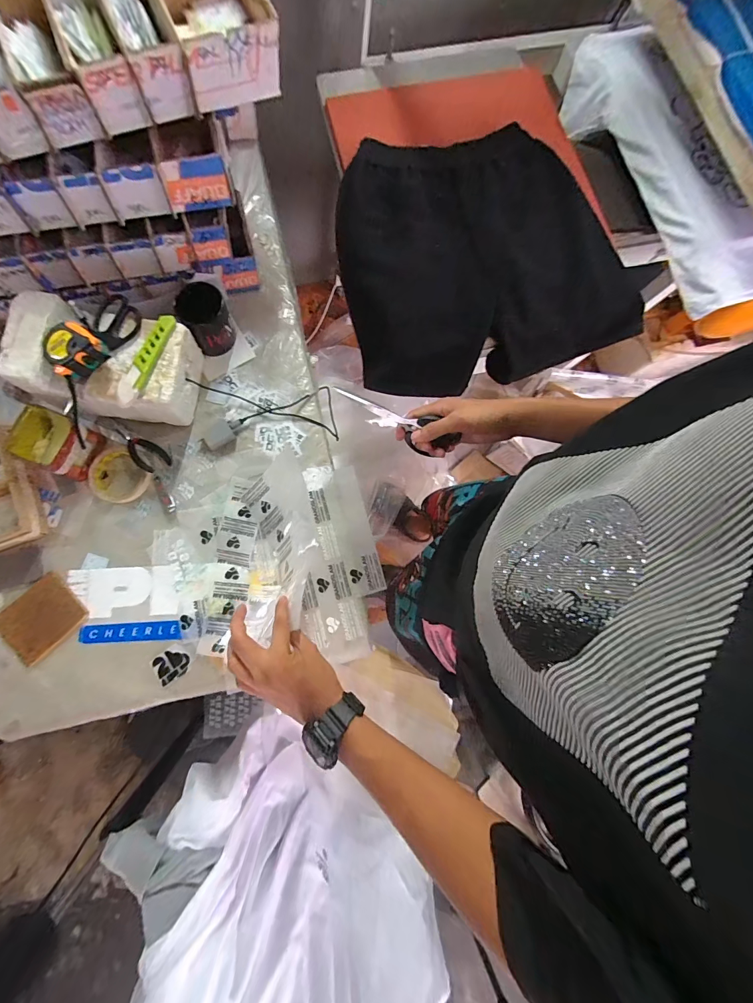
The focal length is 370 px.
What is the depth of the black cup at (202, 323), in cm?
64.7
